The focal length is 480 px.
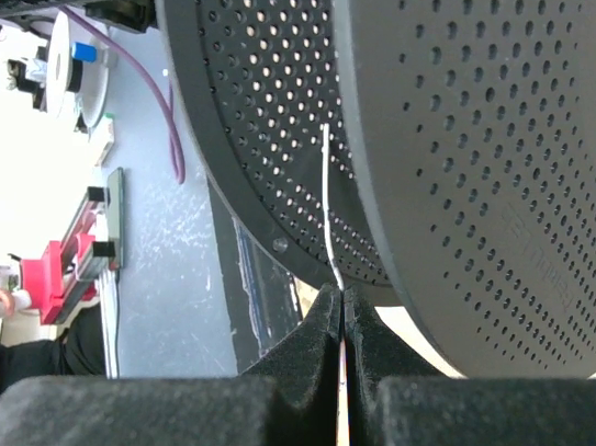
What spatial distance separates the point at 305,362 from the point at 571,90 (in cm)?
8.0

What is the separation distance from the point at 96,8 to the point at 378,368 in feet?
1.616

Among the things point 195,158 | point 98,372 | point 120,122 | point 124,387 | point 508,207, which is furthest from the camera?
point 98,372

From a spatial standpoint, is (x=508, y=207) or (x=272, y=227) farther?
(x=272, y=227)

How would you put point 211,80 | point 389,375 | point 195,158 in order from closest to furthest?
point 389,375, point 211,80, point 195,158

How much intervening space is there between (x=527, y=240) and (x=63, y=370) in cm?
118.0

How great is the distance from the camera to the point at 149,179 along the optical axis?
2.310ft

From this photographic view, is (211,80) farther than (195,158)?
No

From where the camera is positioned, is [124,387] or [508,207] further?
[508,207]

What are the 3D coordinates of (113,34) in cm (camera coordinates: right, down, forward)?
(-32.3, -33.2, 88.9)

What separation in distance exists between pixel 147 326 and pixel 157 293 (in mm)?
62

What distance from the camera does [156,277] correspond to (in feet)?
2.182

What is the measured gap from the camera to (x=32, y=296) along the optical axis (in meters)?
1.064

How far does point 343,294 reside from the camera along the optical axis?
13.2cm

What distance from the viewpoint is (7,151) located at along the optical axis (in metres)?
2.475

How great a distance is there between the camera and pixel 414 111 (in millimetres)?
78

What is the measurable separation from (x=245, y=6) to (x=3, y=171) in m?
2.764

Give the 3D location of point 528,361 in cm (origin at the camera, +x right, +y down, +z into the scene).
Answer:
(6.1, 3.7, 11.9)

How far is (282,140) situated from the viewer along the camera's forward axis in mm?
145

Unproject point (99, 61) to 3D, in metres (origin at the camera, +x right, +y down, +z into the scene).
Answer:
(-0.344, -0.281, 0.880)

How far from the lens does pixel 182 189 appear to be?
1.962 feet

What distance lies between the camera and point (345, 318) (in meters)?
0.113

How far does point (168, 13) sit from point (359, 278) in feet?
0.321
